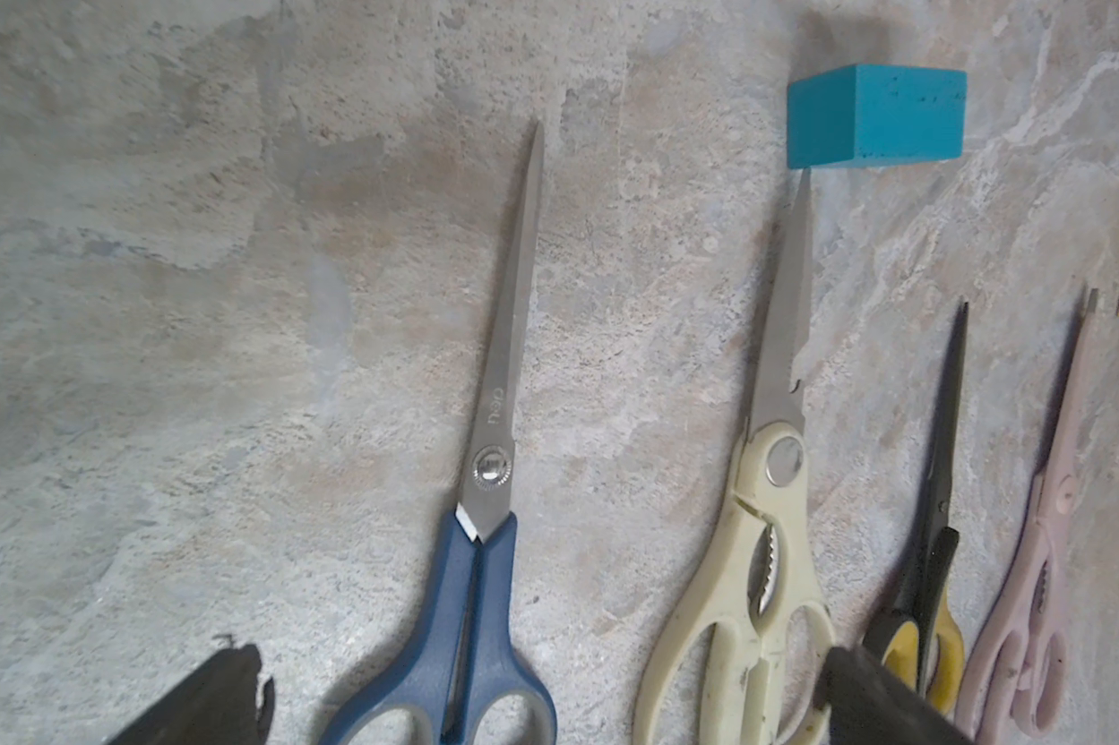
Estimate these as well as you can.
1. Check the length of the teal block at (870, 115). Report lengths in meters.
approximately 0.054 m
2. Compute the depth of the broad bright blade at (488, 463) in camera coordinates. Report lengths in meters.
approximately 0.155 m
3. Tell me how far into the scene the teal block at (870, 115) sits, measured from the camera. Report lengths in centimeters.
approximately 16.9 cm
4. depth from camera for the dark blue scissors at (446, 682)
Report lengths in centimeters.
approximately 15.3 cm
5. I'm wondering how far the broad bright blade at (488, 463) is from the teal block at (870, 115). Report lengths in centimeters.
approximately 13.9 cm
